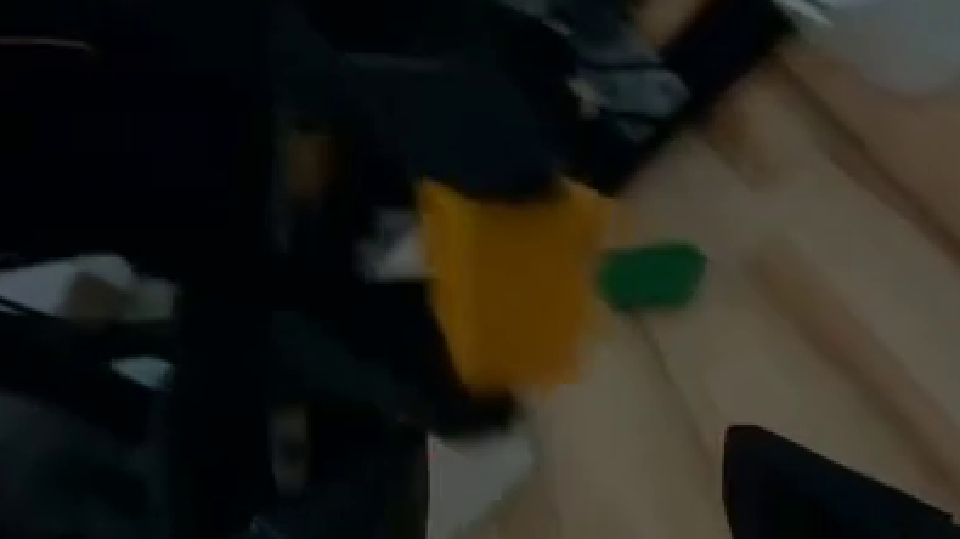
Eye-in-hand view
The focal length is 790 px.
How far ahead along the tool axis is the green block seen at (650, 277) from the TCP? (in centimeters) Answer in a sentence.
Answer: The green block seen at (650, 277) is 33.8 cm ahead.
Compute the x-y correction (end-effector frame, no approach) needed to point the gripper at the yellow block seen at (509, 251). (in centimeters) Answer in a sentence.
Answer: Correction is 1.1 cm left and 2.7 cm up.
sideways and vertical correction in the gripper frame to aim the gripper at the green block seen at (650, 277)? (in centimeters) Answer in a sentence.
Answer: In the end effector's frame, pointing the fingers straight at the green block seen at (650, 277) calls for a shift of 6.9 cm right and 8.2 cm down.
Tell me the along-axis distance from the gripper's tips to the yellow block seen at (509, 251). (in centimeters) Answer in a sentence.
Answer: That'd be 0.8 cm.
